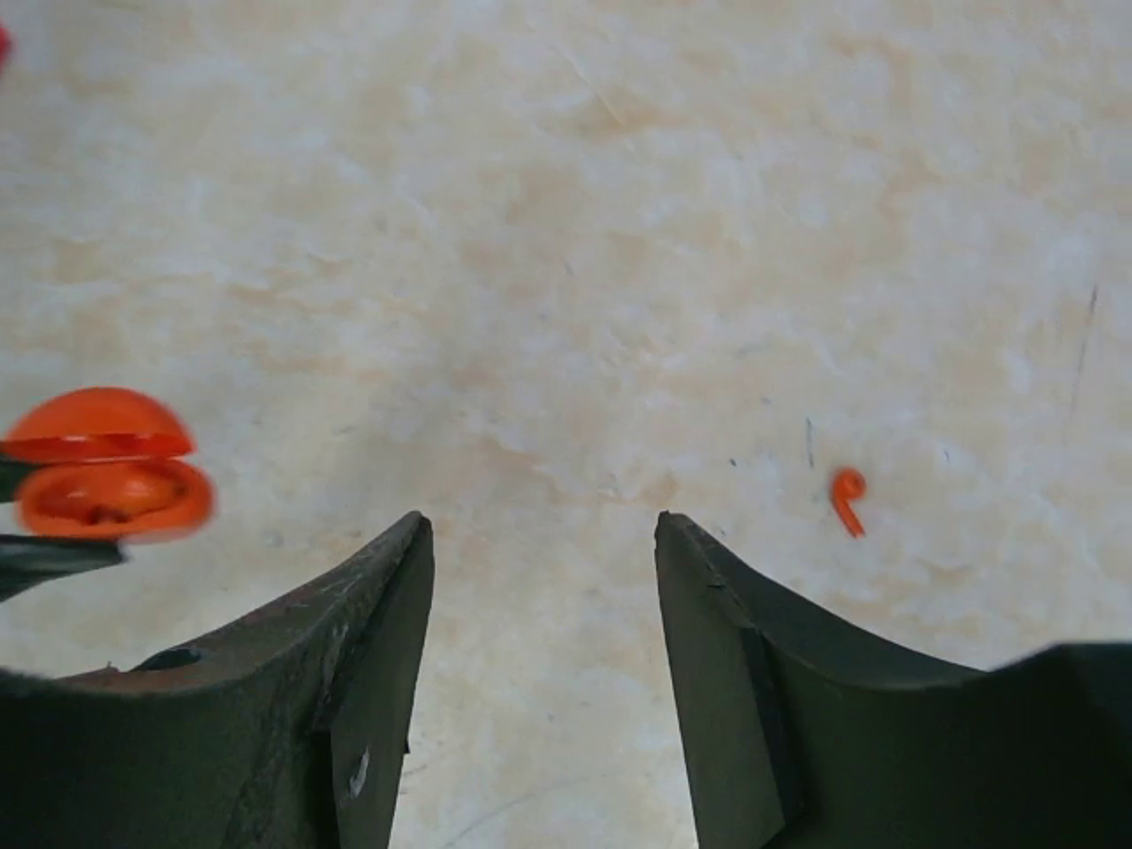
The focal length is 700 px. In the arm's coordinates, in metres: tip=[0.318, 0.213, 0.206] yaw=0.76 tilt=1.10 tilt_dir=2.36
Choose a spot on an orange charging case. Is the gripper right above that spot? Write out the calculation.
Orange charging case: pixel (103, 443)
Going straight down, the gripper lands at: (580, 561)
Offset right in the image ≈ -0.125 m
Offset up in the image ≈ 0.025 m
Image right, in the arm's axes = (cos(yaw), sin(yaw)) = (cos(0.76), sin(0.76)) = (0.725, 0.689)
Image up, in the arm's axes = (-sin(yaw), cos(yaw)) = (-0.689, 0.725)
Move = offset right × image right + offset up × image up = -0.125 × (0.725, 0.689) + 0.025 × (-0.689, 0.725) = (-0.108, -0.068) m
Target = tip + move = (0.318, 0.213) + (-0.108, -0.068) = (0.210, 0.145) m
Length of the move = √((-0.108)² + (-0.068)²) = 0.128 m
Lined up (within 0.02 m)? 0.128 ≥ 0.02, so no
